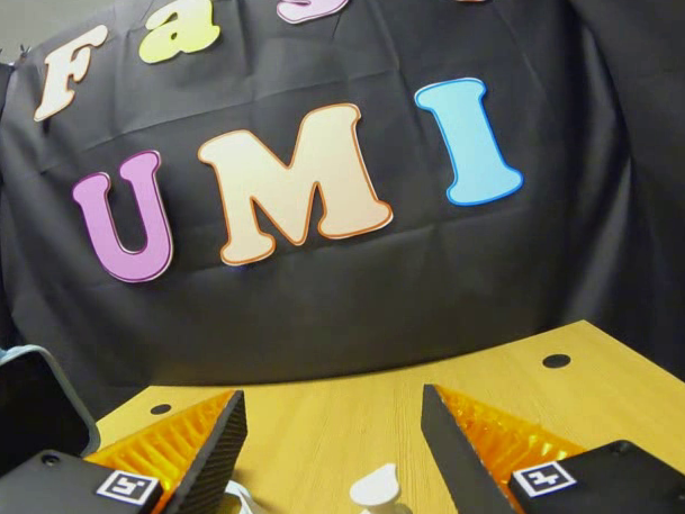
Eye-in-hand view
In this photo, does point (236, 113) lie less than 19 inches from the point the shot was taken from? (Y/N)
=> N.
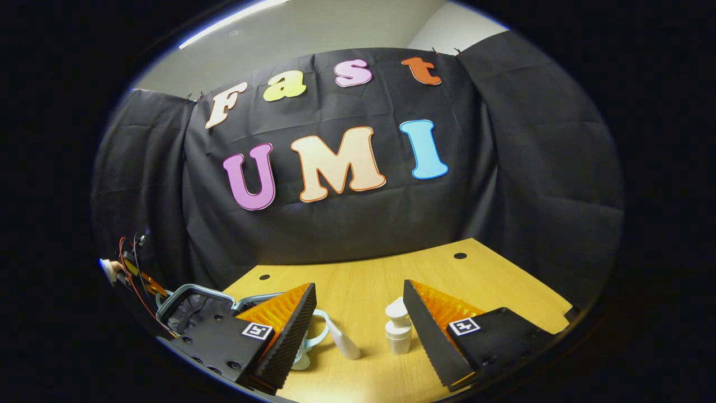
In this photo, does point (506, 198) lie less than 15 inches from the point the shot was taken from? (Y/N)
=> N.
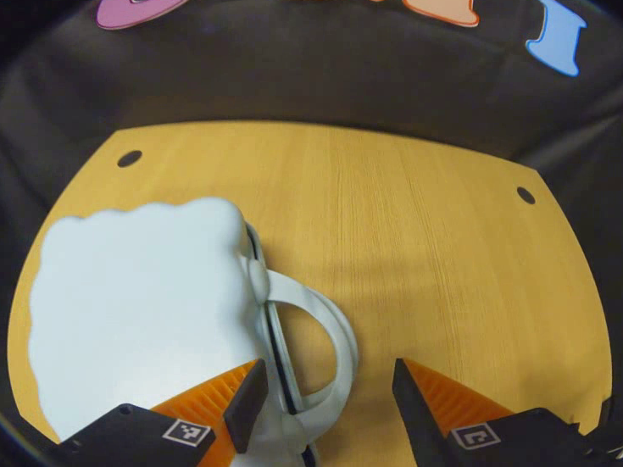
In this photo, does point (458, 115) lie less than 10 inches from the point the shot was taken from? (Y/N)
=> N.
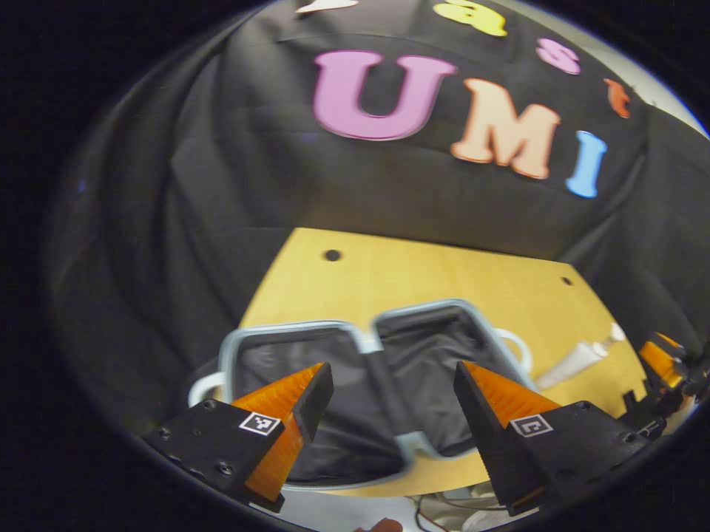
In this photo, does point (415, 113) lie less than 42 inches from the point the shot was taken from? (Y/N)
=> Y.
